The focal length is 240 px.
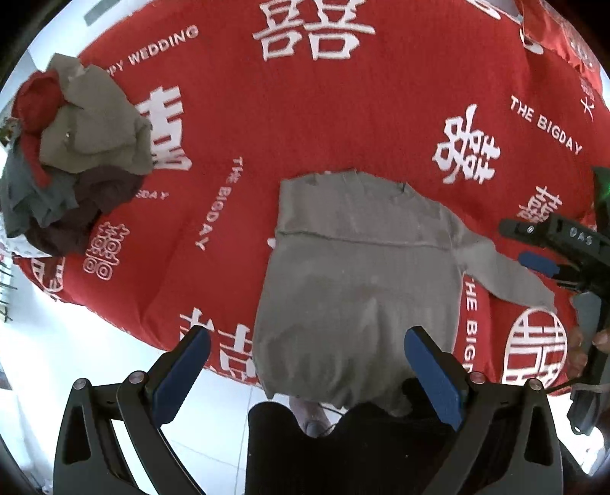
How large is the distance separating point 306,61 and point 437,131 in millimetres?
320

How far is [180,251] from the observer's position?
52.8 centimetres

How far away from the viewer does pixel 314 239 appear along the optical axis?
0.508 meters

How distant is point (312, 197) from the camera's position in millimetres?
551

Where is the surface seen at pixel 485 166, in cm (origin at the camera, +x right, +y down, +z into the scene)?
(44.2, -22.7, 43.1)

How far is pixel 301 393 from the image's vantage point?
15.98 inches

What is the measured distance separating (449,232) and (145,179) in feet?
3.021

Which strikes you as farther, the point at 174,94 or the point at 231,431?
the point at 231,431

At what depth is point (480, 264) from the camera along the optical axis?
0.478m

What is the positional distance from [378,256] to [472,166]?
33.9cm

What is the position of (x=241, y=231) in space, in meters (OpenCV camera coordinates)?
(-0.158, -0.061, 0.539)

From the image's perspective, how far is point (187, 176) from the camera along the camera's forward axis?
616mm

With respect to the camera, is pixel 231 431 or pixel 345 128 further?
pixel 231 431

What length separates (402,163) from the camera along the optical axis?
0.505 metres

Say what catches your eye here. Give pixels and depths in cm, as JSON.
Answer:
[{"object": "small grey sweater", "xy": [358, 274], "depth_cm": 47.0}, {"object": "red bedspread", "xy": [343, 114], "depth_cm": 44.6}]

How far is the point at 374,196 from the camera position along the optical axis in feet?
1.829

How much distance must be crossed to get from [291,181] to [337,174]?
0.116 metres
